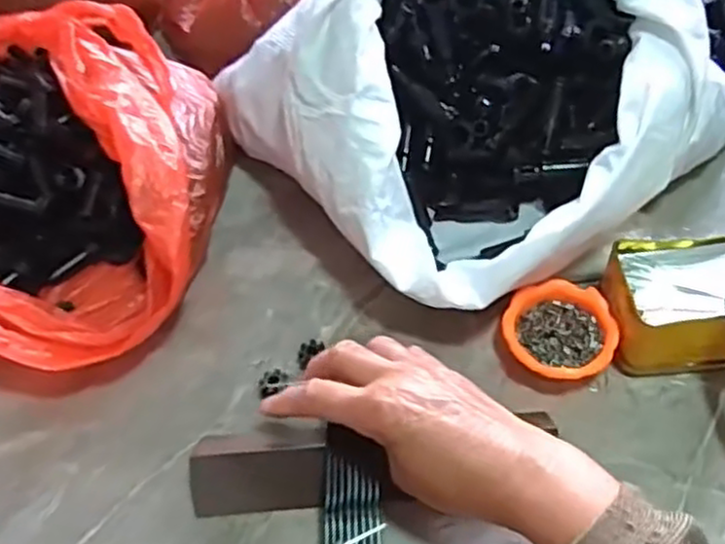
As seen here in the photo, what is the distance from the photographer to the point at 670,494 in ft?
1.414

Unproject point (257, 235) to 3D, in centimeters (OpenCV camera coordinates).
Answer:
(-7.8, -3.0, 58.5)

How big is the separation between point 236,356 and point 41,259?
0.162 meters

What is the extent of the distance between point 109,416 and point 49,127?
0.724ft

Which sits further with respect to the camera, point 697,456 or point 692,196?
point 692,196

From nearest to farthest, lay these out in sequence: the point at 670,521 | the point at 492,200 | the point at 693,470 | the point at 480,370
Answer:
1. the point at 670,521
2. the point at 693,470
3. the point at 480,370
4. the point at 492,200

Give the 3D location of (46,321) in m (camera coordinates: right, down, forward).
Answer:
(-0.202, 0.030, 0.511)

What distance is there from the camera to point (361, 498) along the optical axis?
423 millimetres

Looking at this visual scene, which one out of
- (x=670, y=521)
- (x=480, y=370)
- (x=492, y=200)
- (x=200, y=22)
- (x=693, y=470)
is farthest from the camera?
(x=200, y=22)

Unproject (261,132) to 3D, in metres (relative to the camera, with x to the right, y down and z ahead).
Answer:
(-0.076, -0.112, 0.582)

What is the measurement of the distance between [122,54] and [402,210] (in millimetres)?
276

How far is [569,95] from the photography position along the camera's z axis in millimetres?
563

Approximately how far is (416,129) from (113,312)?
261 millimetres

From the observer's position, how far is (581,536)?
1.091 ft

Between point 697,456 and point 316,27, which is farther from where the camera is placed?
point 316,27

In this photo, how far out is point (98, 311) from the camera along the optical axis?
542mm

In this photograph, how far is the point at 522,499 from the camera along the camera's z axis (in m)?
0.351

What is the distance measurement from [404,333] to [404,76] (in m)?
0.202

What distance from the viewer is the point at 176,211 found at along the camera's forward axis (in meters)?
0.510

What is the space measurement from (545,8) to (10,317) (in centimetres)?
44.3

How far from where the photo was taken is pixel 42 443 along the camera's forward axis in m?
0.491

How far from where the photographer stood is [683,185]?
0.593 meters

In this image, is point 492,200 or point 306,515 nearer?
point 306,515
